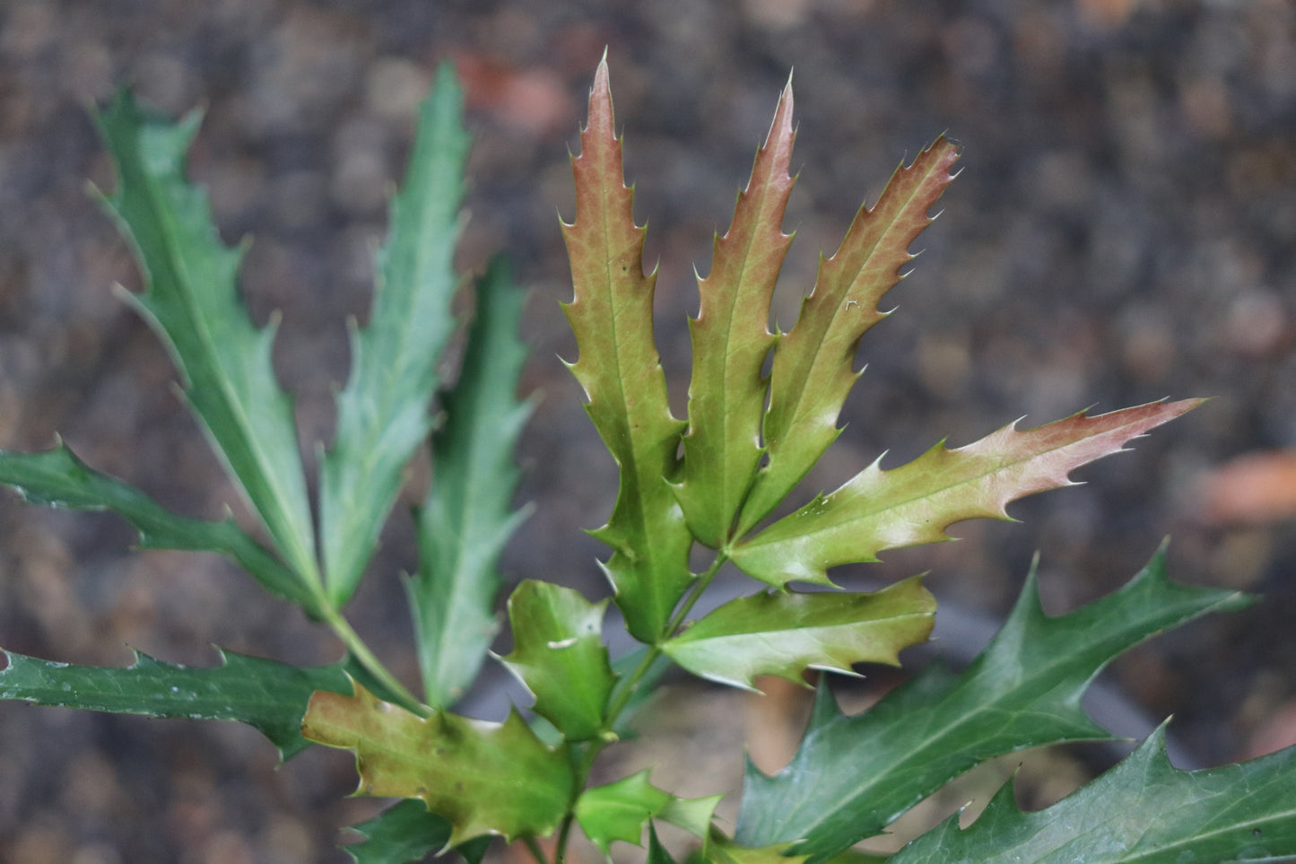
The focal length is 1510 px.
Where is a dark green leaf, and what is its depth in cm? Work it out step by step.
Pixel: (398, 344)
Endpoints: (335, 601), (453, 72)
Size in the image = √((453 - 335)² + (601 - 72)²) = 542 px
Real size ≈ 9.9 cm
Distance = focal length · real size / size in the image = 1510 · 9.9 / 542 = 27.6 cm
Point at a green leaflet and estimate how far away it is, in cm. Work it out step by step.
Pixel: (625, 380)
Endpoints: (599, 64), (656, 640)
Size in the image = √((656 - 599)² + (640 - 64)²) = 579 px
Real size ≈ 7.9 cm
Distance = focal length · real size / size in the image = 1510 · 7.9 / 579 = 20.6 cm
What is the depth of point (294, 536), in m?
0.274
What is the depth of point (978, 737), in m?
0.227
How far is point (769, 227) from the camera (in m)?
0.199
